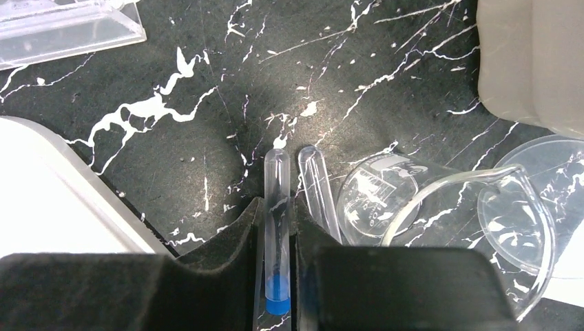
- need distance the spot at (501, 131) to the spot at (570, 147)
[A] 4.2 centimetres [B] 2.5 centimetres
- [A] 4.2 centimetres
- Between the spot at (113, 32) and the spot at (501, 131), what's closest to the camera?
[A] the spot at (501, 131) [B] the spot at (113, 32)
- [B] the spot at (113, 32)
- Estimate the distance from the camera to the spot at (235, 277).
[A] 10.9 centimetres [B] 6.4 centimetres
- [B] 6.4 centimetres
- In this picture, how far from the camera is the spot at (535, 16)?
[A] 10.6 centimetres [B] 7.4 centimetres
- [A] 10.6 centimetres
- Could you estimate how far the spot at (237, 149) is from the camera?
[A] 31.6 centimetres [B] 68.0 centimetres [C] 6.8 centimetres [D] 14.7 centimetres
- [D] 14.7 centimetres
- please estimate depth for the spot at (570, 147)
[A] 16.1 centimetres [B] 23.8 centimetres
- [A] 16.1 centimetres
- From this vantage point, how far off is the spot at (116, 102)?
[A] 13.8 centimetres [B] 24.0 centimetres [C] 7.9 centimetres [D] 4.5 centimetres
- [A] 13.8 centimetres
